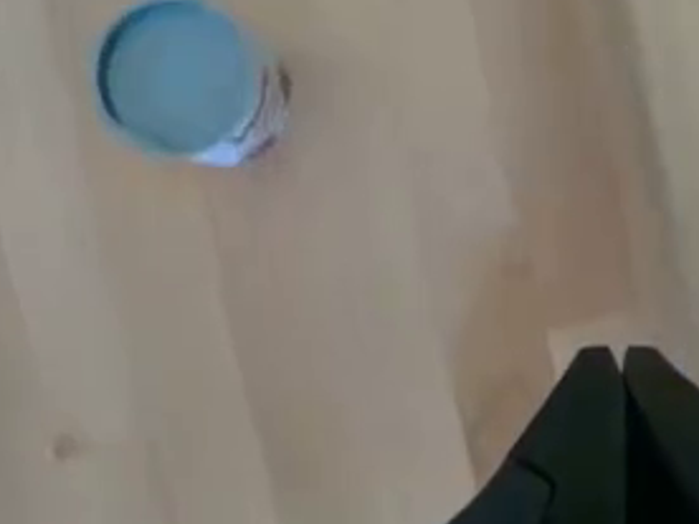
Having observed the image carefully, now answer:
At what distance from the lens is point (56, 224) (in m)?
0.411

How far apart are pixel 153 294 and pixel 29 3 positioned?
146mm

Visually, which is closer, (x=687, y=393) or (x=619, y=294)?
(x=687, y=393)

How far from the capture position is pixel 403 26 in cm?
37.5

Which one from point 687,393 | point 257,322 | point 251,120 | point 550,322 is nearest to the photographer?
point 687,393

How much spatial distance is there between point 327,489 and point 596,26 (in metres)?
0.250

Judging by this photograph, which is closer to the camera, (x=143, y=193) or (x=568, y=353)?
(x=568, y=353)

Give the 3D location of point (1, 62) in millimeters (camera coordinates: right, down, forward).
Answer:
(-156, -93, 412)

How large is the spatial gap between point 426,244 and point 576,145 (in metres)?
0.083

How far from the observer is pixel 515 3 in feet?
1.194

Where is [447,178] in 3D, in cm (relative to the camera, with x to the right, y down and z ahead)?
(4.6, -3.9, 37.4)

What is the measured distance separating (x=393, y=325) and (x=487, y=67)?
127 millimetres

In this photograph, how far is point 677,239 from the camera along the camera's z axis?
217mm

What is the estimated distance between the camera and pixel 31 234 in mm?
413

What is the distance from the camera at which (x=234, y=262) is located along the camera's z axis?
1.298ft

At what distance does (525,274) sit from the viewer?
36.9 cm

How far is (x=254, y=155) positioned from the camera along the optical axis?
1.281 feet

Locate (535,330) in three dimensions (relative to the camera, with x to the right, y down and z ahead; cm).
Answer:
(8.7, 3.2, 36.9)

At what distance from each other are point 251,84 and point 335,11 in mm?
72

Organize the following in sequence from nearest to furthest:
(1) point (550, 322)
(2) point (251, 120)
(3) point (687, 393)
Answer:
(3) point (687, 393) < (2) point (251, 120) < (1) point (550, 322)

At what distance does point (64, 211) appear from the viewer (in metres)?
0.410

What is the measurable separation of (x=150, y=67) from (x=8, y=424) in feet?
0.618
